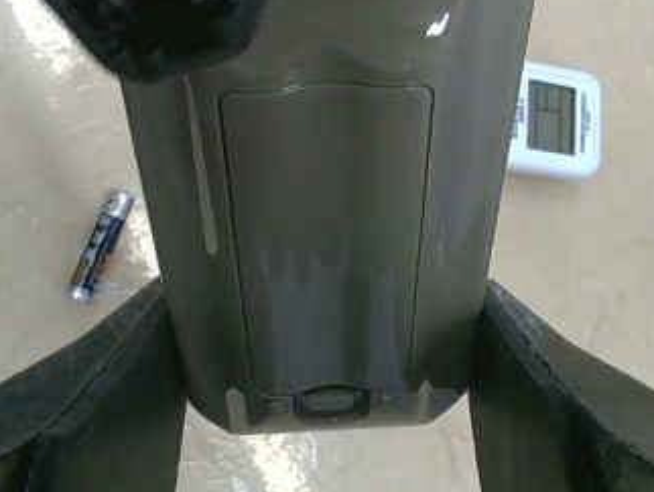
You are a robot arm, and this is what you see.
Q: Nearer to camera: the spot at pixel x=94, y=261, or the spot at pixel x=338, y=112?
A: the spot at pixel x=338, y=112
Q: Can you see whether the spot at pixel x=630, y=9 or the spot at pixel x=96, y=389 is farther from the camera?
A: The spot at pixel x=630, y=9 is the farther one.
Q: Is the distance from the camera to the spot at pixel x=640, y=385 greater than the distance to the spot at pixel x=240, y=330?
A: No.
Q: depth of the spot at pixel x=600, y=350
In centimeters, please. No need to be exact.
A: Maybe 37 cm.
